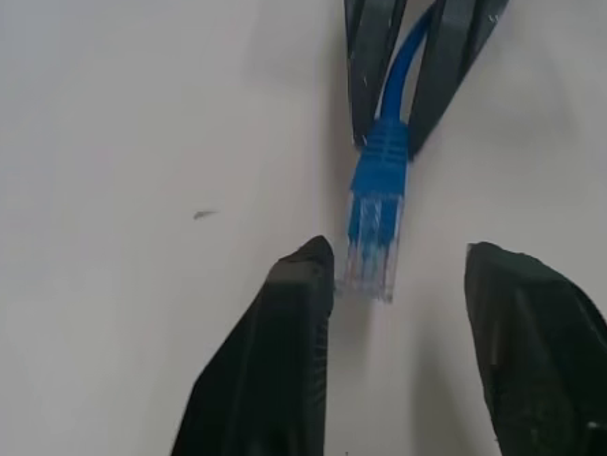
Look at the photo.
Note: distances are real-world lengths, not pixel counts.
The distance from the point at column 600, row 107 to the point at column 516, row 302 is 5.5in.
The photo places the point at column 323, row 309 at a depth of 3.3in.
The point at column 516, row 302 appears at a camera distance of 2.9in.
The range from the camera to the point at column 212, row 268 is 6.1in.
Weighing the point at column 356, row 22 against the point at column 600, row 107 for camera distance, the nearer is the point at column 356, row 22.
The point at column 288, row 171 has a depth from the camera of 6.8in.
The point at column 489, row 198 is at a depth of 6.2in.
